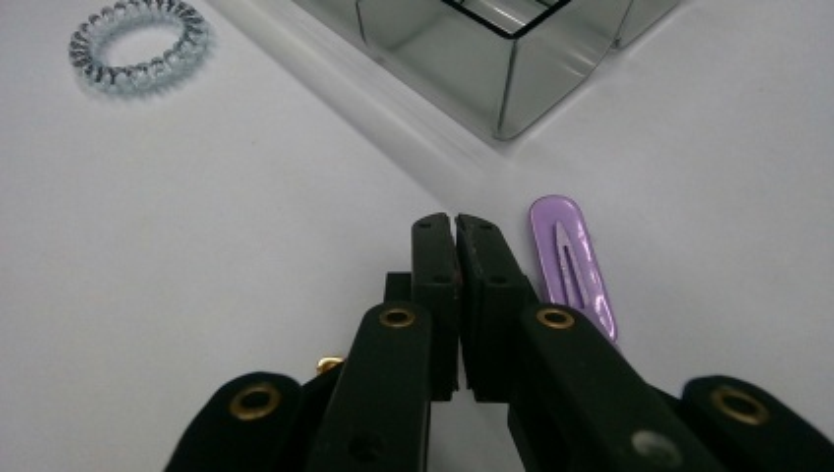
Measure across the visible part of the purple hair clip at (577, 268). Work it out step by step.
Physical size ≈ 1.4 cm
Edge pixels: (544, 279), (597, 263)
Size in pixels = √((597 − 544)² + (279 − 263)²) = 55 px
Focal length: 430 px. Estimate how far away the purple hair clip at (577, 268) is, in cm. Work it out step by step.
Depth = focal length × physical size / size in pixels = 430 × 1.4 / 55 = 10.9 cm
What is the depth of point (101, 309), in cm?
11.8
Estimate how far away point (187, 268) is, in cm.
12.2
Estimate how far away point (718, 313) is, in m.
0.109
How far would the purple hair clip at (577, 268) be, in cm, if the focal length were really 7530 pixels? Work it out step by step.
Depth = focal length × physical size / size in pixels = 7530 × 1.4 / 55 = 191.7 cm
